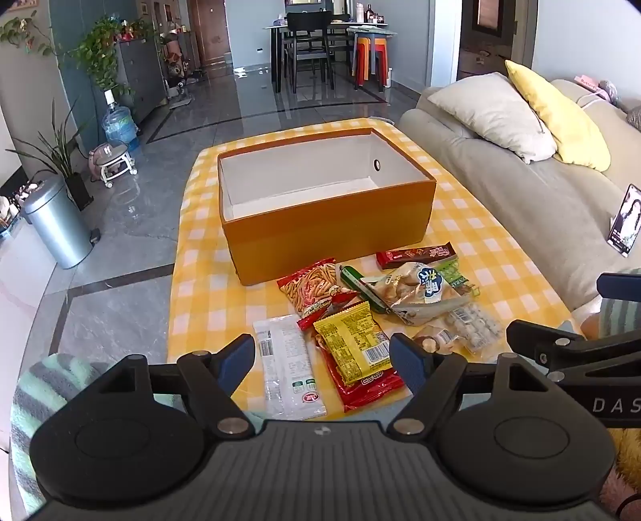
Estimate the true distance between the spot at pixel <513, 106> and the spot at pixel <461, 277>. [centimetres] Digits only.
75.9
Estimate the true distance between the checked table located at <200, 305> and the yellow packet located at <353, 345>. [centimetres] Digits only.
22.4
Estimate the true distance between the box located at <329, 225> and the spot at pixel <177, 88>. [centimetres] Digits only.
420.3
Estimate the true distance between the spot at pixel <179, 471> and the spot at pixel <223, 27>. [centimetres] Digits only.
615.7
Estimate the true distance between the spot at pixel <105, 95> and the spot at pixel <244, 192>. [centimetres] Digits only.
224.0
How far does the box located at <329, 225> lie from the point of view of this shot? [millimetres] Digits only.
382
